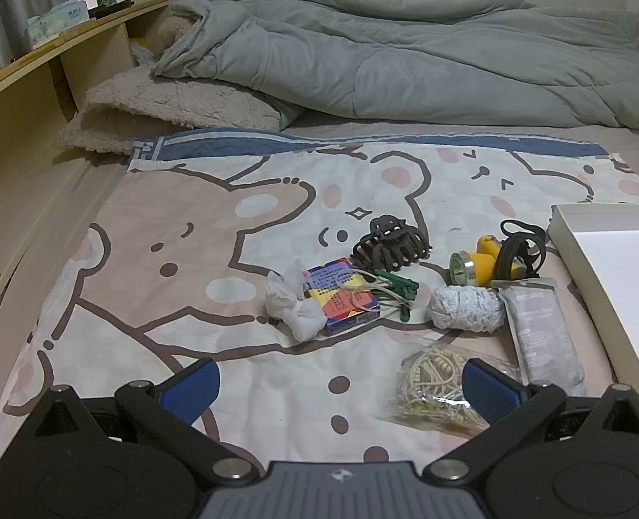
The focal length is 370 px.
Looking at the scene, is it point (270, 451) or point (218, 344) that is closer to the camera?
point (270, 451)

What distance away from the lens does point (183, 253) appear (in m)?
0.464

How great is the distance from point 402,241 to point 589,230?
29.6 cm

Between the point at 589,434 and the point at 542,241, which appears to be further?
the point at 542,241

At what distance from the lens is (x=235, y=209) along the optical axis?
0.533 meters

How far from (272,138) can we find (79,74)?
0.730m

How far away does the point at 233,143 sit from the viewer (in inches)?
24.40

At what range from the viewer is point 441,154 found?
554 mm

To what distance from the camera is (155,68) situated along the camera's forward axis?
577 millimetres

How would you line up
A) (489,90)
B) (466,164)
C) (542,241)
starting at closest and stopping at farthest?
(542,241)
(466,164)
(489,90)

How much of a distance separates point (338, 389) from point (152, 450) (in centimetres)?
27.4

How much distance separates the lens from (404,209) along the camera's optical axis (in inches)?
19.65

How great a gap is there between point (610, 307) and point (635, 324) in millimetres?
83

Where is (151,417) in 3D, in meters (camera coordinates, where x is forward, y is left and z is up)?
(0.075, 0.040, -0.037)

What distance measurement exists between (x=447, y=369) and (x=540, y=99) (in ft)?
2.283

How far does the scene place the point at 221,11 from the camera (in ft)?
1.945

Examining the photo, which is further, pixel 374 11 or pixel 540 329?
pixel 374 11

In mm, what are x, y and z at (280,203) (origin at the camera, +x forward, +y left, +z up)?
(532, 57, 82)

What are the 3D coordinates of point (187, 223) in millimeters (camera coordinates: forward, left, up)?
(512, 192, 54)

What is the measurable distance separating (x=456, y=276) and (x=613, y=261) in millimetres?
251

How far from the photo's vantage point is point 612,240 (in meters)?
0.412

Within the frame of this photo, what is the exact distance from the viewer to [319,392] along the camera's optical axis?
12.48 inches

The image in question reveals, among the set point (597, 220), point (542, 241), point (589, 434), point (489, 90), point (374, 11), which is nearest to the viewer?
point (589, 434)
